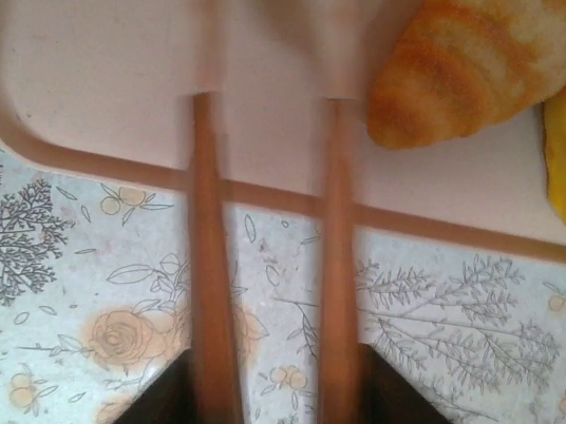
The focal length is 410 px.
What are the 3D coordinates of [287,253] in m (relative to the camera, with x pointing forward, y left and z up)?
(0.194, -0.002, -0.020)

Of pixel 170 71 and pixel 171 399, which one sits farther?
pixel 170 71

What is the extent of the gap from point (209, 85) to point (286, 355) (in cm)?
13.1

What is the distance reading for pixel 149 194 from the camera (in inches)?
7.21

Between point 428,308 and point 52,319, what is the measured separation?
17.9cm

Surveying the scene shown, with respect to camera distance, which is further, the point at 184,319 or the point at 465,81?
the point at 184,319

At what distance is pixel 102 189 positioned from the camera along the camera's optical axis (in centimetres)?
18.0

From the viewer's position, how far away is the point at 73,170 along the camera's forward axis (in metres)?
0.171

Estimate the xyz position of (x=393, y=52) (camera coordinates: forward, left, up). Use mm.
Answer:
(172, -45, 66)

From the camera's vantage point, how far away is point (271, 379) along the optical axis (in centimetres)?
19.7

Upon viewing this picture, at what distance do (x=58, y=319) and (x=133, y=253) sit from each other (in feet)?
0.150

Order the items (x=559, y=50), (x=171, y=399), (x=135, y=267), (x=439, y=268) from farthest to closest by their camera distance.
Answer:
1. (x=439, y=268)
2. (x=135, y=267)
3. (x=559, y=50)
4. (x=171, y=399)

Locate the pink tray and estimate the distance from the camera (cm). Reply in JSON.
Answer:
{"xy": [88, 66], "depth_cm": 17.3}

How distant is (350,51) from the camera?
188 millimetres

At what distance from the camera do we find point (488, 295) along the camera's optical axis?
21.0 centimetres

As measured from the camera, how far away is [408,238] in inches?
7.93

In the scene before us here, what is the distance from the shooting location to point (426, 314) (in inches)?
8.10

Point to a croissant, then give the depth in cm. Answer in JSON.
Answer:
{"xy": [489, 56], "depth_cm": 15.8}

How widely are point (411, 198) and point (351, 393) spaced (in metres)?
0.136
